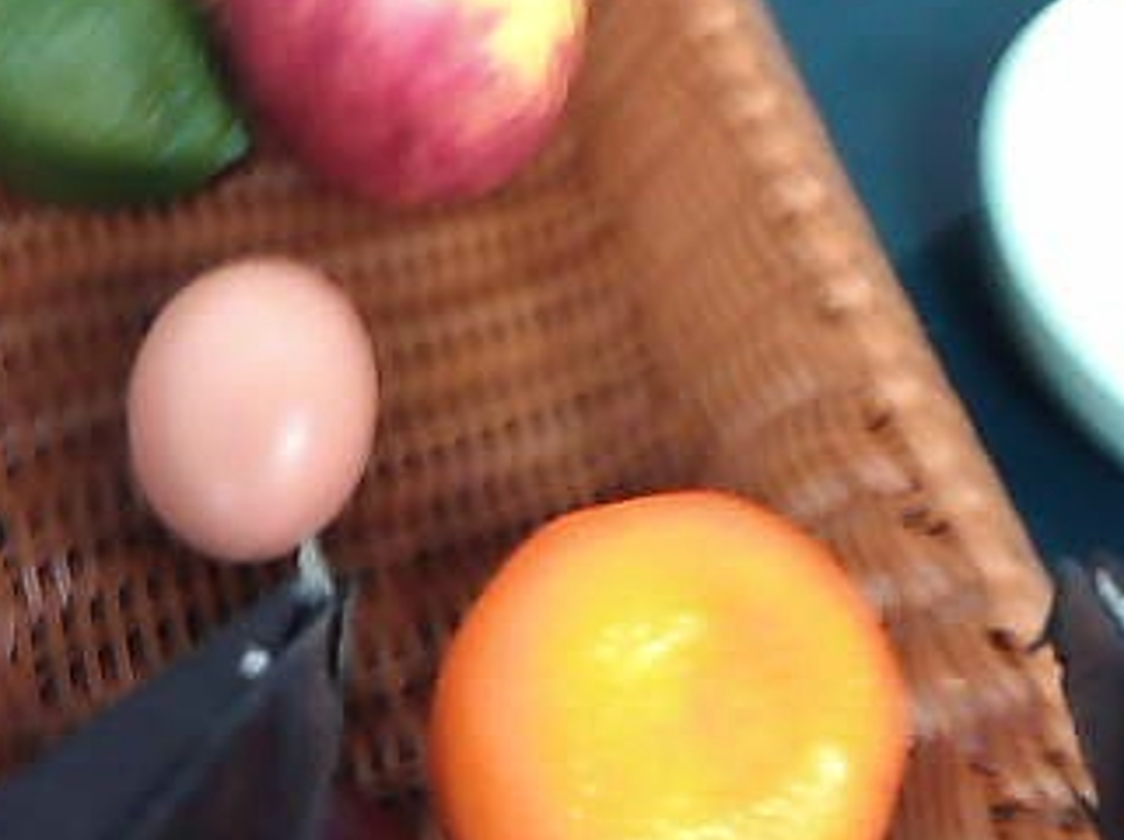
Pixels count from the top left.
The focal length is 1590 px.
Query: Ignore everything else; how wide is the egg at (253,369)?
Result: 4.2 centimeters
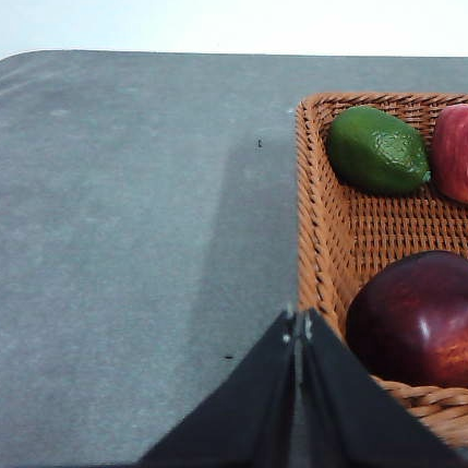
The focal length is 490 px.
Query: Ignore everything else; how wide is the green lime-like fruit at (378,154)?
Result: 5.8 centimeters
